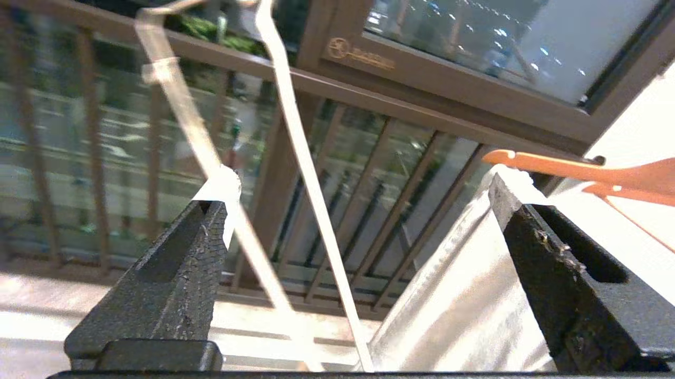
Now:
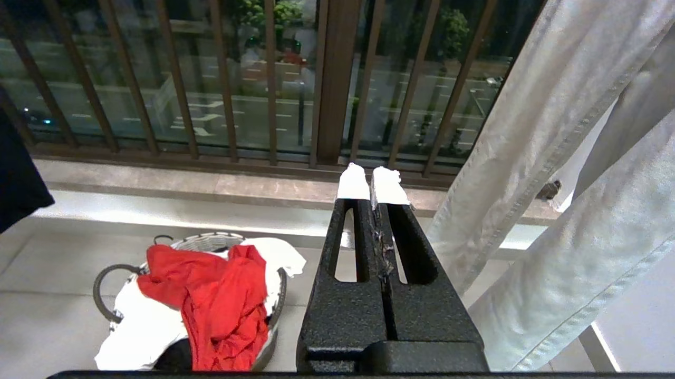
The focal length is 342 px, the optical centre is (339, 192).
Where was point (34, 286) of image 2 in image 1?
out of view
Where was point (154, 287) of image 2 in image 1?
out of view
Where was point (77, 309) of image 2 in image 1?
out of view
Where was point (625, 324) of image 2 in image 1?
out of view
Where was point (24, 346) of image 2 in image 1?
out of view
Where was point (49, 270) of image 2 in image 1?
out of view
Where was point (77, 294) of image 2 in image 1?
out of view
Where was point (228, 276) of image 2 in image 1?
out of view
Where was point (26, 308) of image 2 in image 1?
out of view
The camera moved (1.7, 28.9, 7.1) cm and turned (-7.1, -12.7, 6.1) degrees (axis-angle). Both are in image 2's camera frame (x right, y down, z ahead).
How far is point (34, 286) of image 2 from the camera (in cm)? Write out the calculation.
Match in image 1: out of view, so can't triangulate
Estimated depth ≈ 113.8 cm
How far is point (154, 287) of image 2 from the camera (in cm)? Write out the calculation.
Match in image 1: out of view, so can't triangulate
Estimated depth ≈ 73.5 cm
